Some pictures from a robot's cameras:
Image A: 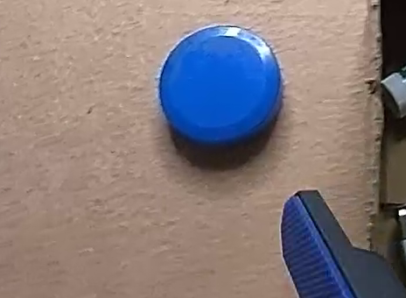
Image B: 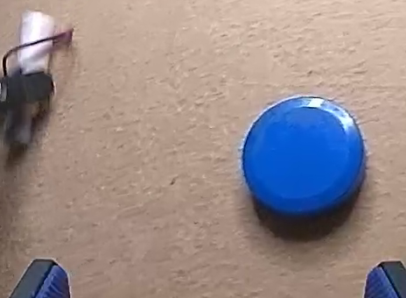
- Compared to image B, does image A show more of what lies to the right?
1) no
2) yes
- 2
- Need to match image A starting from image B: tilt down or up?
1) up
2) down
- 2
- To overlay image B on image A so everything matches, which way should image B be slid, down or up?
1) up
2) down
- 1
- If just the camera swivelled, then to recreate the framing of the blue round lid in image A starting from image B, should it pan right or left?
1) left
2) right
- 2
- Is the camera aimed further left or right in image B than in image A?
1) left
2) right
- 1
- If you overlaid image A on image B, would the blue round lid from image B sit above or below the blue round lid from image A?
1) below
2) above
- 1
